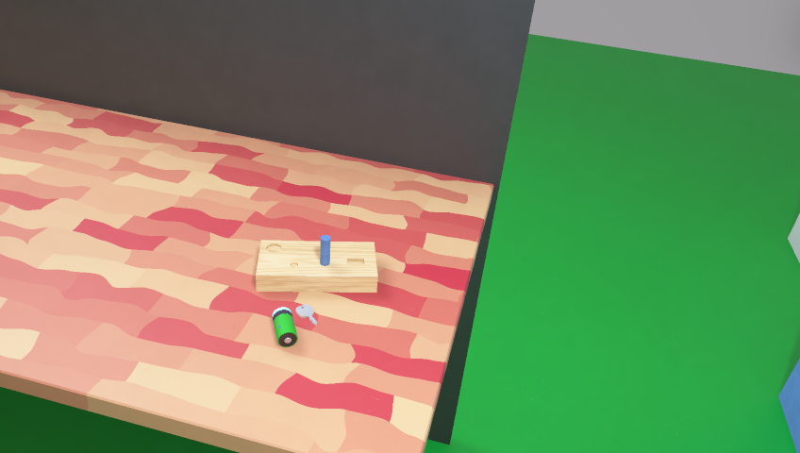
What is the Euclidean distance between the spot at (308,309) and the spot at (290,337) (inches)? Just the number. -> 3.0
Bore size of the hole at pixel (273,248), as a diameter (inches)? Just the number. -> 0.9
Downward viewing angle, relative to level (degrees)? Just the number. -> 32
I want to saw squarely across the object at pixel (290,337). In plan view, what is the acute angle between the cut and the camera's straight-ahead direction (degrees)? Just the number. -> 73
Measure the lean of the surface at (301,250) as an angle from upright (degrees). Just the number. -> 90
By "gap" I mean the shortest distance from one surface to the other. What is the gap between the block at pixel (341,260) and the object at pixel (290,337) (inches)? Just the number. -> 2.5
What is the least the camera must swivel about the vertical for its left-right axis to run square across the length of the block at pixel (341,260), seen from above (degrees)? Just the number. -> 82
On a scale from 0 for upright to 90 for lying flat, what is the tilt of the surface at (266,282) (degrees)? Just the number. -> 0
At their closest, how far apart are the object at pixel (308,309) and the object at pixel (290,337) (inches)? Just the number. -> 0.6
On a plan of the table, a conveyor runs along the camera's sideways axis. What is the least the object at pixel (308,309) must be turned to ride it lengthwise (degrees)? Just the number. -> 55
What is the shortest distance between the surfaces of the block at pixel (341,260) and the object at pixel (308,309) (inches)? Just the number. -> 1.2
